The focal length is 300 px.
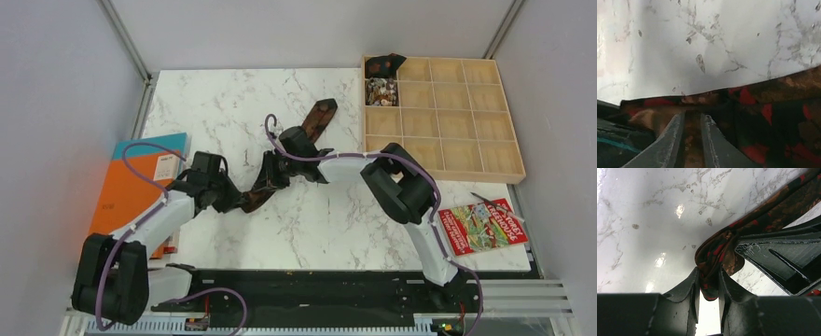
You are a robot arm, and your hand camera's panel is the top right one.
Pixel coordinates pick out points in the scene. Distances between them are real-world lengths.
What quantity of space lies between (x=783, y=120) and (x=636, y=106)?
3.76 inches

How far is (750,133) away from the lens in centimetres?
13.8

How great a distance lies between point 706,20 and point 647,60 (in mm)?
83

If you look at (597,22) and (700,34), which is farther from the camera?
(597,22)

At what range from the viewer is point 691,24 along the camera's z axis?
170 mm

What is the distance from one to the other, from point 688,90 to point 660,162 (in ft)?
0.333

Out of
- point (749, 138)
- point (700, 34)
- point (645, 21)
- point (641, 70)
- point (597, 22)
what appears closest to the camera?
point (749, 138)

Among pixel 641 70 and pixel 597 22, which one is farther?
pixel 597 22

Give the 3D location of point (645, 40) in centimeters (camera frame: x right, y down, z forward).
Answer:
(-4.7, -3.2, 22.1)

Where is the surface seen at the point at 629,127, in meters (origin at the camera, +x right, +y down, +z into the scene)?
(-0.047, 0.026, 0.177)

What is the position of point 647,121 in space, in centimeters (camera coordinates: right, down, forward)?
(-3.6, 2.2, 17.5)

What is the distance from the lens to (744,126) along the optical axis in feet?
0.459

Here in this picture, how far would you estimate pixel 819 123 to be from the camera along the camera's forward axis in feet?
0.358

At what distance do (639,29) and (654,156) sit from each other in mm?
148

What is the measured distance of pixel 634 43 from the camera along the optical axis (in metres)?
0.237

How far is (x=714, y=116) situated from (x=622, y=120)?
0.066 m

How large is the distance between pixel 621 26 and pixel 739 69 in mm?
141

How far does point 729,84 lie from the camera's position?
6.24 inches

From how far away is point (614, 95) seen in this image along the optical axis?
309 mm

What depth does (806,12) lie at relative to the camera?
11.3 centimetres

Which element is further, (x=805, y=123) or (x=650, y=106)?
(x=650, y=106)

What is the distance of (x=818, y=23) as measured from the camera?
110 mm

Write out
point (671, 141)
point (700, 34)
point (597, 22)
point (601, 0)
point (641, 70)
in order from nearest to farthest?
point (671, 141) < point (700, 34) < point (641, 70) < point (601, 0) < point (597, 22)
